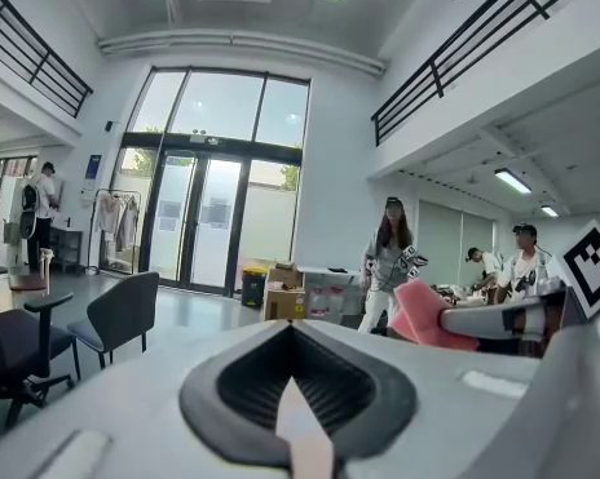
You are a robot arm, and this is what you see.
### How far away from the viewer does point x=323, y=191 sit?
296 centimeters

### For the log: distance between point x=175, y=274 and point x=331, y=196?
276 centimeters

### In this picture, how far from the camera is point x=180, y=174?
274 centimeters

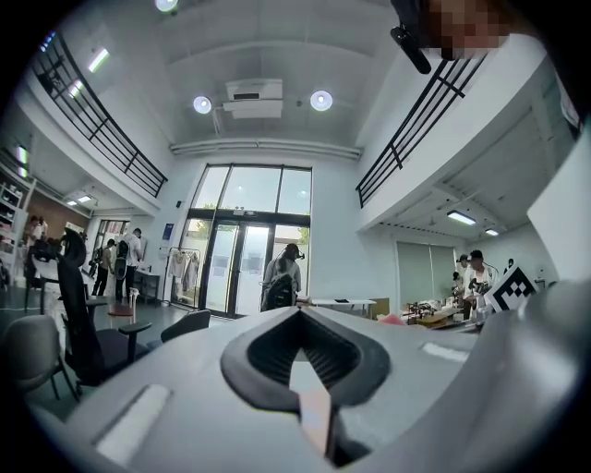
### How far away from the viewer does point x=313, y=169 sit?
357 centimeters

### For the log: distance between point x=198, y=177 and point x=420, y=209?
559 centimeters

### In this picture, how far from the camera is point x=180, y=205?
297 centimeters

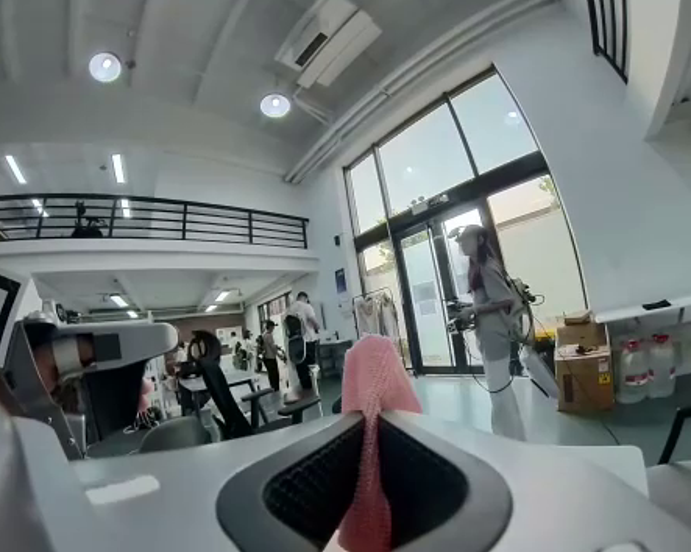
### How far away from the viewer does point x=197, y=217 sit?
389 centimeters

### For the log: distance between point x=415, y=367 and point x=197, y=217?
445 centimeters

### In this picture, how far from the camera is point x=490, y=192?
257 centimeters

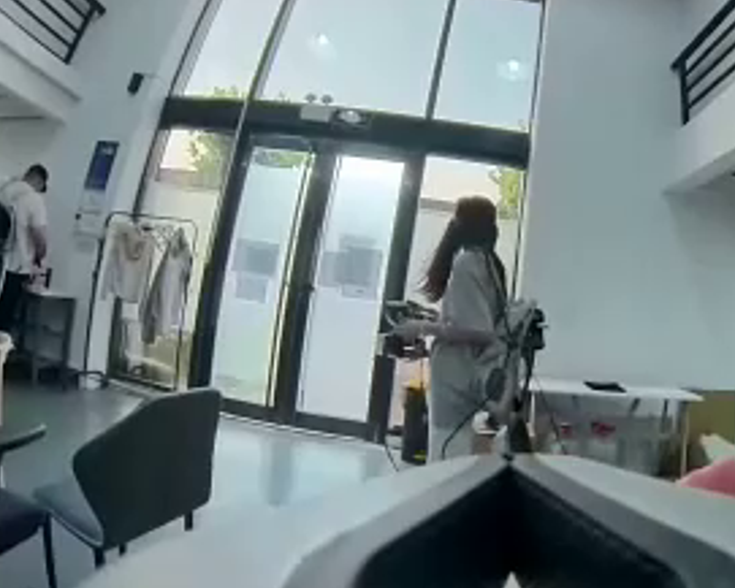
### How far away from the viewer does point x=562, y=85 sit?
272 centimeters

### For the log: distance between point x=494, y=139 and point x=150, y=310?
283 centimeters

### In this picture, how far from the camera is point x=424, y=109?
318 centimeters

